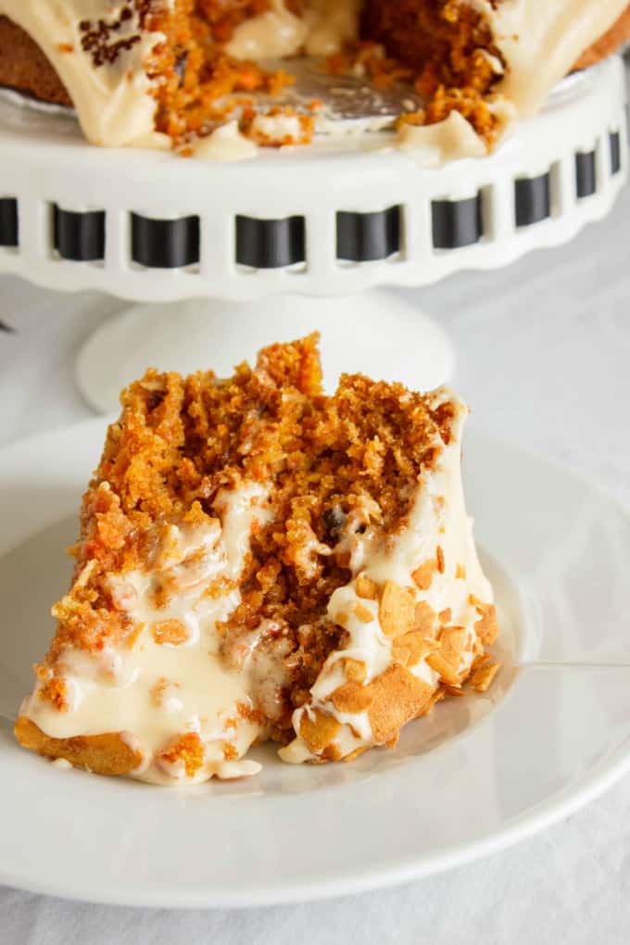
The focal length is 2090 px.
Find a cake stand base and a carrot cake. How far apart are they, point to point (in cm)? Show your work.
Cake stand base: at (255, 327), depth ≈ 68.5 cm
Carrot cake: at (264, 574), depth ≈ 47.8 cm
Difference across the image ≈ 7.2 cm
Depth difference = 68.5 − 47.8 = 20.7 cm
Straight-line distance = √(difference across the image² + depth difference²) = √(7.2² + 20.7²) = 21.9 cm
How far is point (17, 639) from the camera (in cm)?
50.2
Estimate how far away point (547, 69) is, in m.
0.61
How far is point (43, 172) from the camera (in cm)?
59.1
